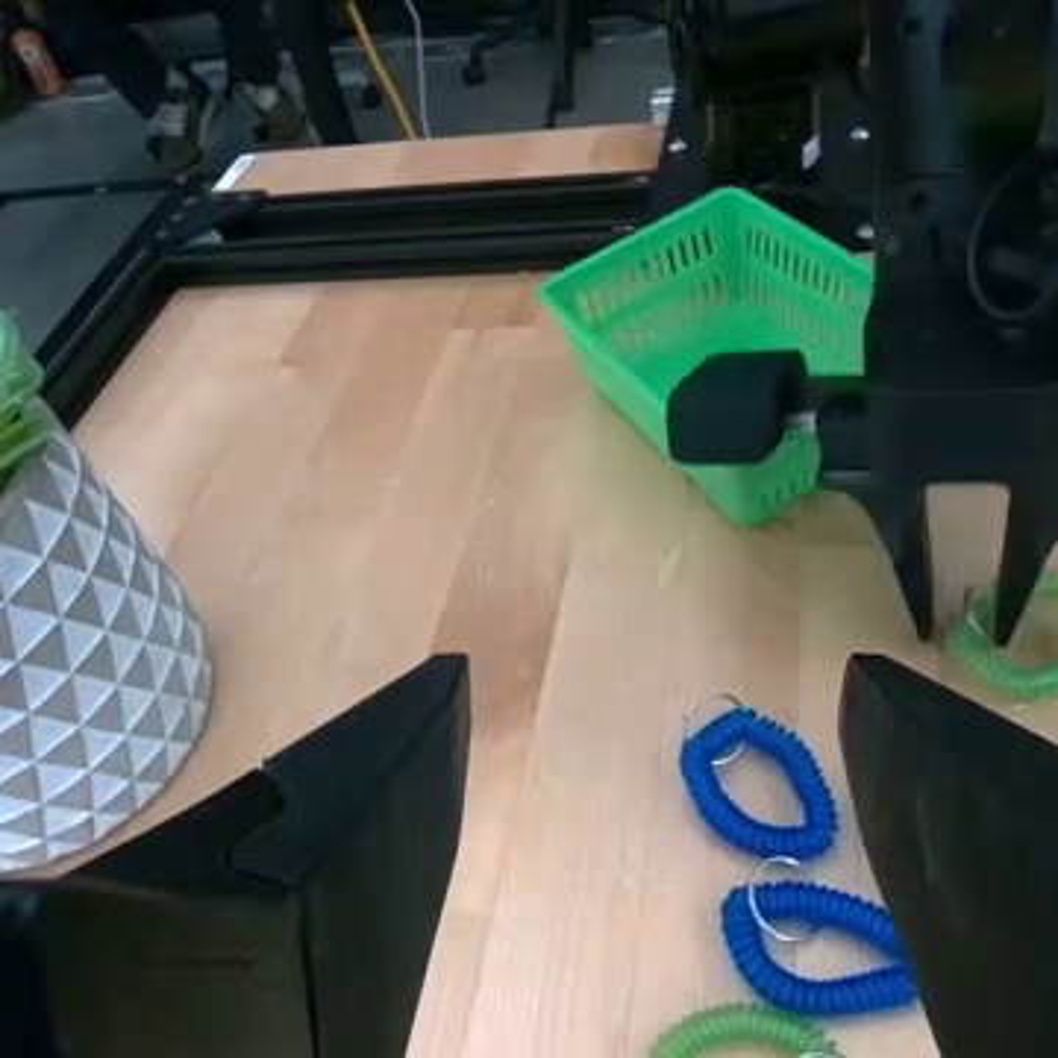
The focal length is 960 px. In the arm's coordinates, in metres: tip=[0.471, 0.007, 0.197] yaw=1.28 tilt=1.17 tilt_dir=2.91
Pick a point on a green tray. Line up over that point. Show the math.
Green tray: at (727, 310)
Where the gripper would land: below the picture
Offset right in the picture ≈ 0.045 m
Offset up in the picture ≈ 0.357 m
Picture right, in the arm's axes = (cos(yaw), sin(yaw)) = (cos(1.28), sin(1.28)) = (0.287, 0.958)
Picture up, in the arm's axes = (-sin(yaw), cos(yaw)) = (-0.958, 0.287)
Move = offset right × picture right + offset up × picture up = 0.045 × (0.287, 0.958) + 0.357 × (-0.958, 0.287) = (-0.329, 0.146) m
New position = tip + move = (0.471, 0.007) + (-0.329, 0.146) = (0.142, 0.153) m
Length of the move = √((-0.329)² + 0.146²) = 0.360 m
Lined up already (within 0.02 m)? 0.360 ≥ 0.02, so no
